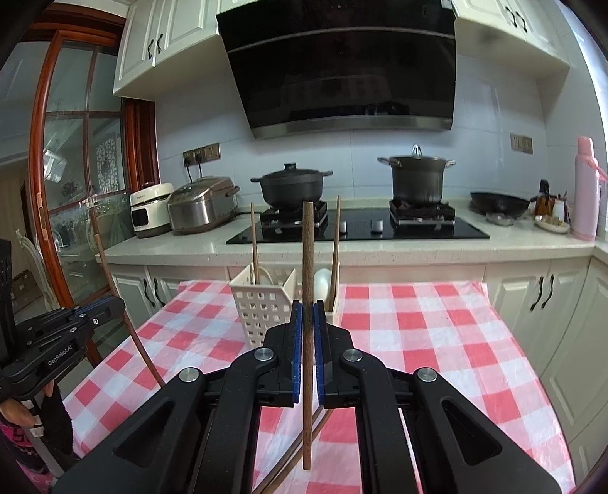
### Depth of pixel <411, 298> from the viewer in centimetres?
49.3

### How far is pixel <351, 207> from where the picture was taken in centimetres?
105.5

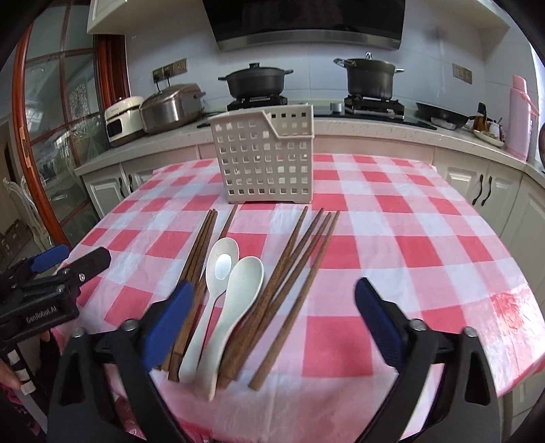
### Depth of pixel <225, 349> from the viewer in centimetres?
14.1

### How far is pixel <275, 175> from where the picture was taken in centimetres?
30.6

